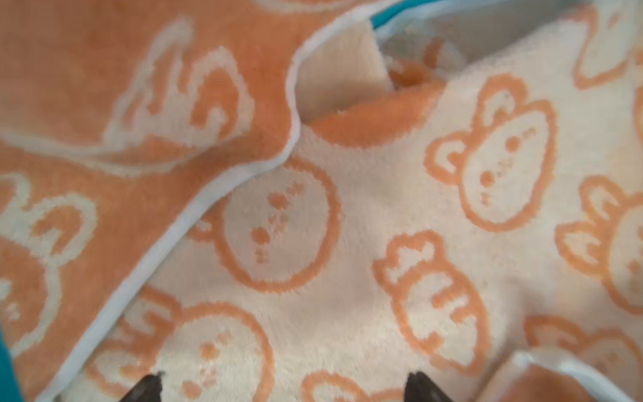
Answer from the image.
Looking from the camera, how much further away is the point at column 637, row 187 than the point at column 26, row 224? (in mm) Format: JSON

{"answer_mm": 56}

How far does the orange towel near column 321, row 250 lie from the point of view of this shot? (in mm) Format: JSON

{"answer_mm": 112}

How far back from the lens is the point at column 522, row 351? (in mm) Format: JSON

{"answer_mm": 128}

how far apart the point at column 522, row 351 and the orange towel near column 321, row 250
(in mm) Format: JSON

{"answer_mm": 88}

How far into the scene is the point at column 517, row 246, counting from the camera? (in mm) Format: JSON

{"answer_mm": 134}

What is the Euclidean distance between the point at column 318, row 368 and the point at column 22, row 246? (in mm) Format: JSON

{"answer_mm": 112}

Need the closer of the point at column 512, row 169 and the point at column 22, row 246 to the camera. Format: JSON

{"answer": "point at column 22, row 246"}

